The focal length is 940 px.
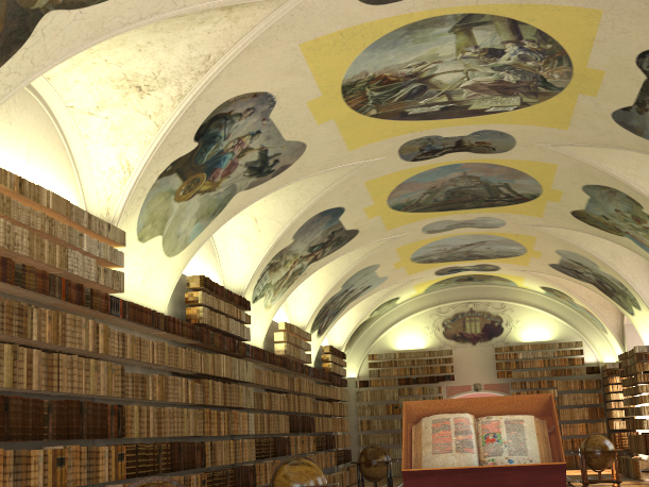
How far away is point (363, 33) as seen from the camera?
13.7 meters

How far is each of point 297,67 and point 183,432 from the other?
641 cm

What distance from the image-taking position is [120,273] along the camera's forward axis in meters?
13.7

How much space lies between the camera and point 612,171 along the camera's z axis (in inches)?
774

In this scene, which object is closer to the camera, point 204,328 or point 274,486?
point 274,486

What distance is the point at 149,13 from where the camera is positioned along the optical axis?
1099 cm

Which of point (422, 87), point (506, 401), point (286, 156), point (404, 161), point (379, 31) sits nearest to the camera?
point (506, 401)

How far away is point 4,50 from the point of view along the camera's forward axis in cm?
978

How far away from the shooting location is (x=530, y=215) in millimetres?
25510

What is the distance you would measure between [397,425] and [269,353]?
50.3ft

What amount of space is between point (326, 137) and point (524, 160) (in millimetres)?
5284

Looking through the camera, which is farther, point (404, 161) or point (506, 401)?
point (404, 161)

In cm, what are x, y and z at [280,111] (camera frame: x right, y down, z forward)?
(-71, -216, 1540)

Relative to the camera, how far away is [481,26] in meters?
13.8

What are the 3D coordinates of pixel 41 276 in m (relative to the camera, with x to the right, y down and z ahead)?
(-3.35, 0.40, 11.17)

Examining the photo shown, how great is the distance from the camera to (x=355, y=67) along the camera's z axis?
14.8 meters

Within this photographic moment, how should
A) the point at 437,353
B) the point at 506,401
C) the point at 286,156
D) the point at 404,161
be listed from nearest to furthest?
the point at 506,401 < the point at 286,156 < the point at 404,161 < the point at 437,353

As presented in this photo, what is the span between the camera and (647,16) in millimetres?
12629

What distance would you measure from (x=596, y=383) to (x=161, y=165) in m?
26.3

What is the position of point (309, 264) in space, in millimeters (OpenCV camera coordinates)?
(-393, 548, 24944)

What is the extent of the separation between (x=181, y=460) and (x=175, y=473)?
1828mm

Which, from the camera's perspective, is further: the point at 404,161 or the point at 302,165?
the point at 404,161

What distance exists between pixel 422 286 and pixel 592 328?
7.03m
